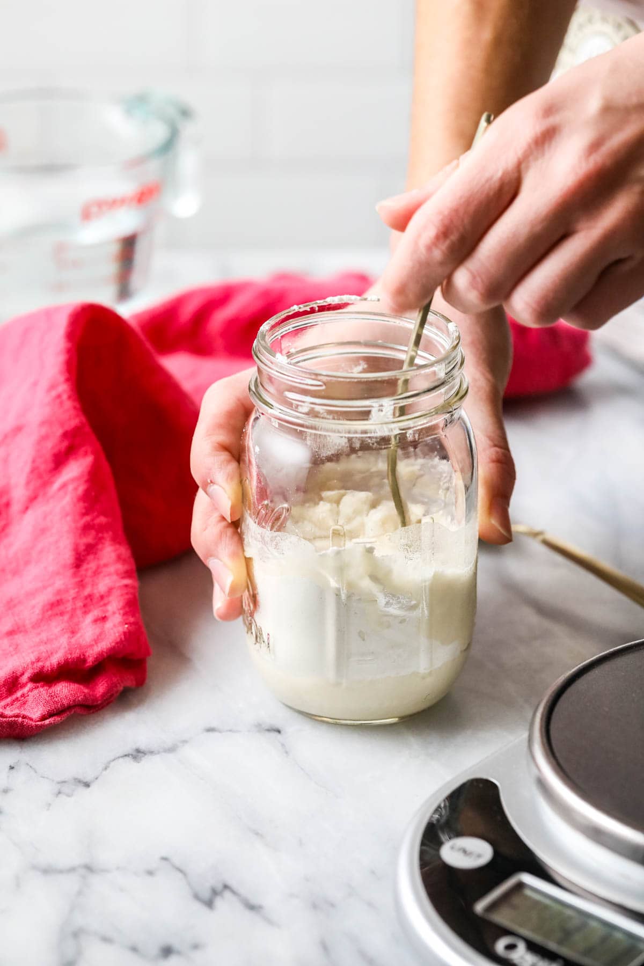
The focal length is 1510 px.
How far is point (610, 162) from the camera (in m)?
0.45
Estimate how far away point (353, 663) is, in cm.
47.4
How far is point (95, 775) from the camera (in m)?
0.48
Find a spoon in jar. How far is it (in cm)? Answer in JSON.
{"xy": [410, 364], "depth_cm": 49.6}
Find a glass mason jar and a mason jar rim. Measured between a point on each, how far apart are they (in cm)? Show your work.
Glass mason jar: pixel (345, 519), depth ≈ 47.9 cm
Mason jar rim: pixel (374, 404), depth ≈ 46.0 cm
Difference in the image plane ≈ 3.6 cm
Depth difference = 47.9 - 46.0 = 1.9 cm
Distance = √(difference in the image plane² + depth difference²) = √(3.6² + 1.9²) = 4.1 cm
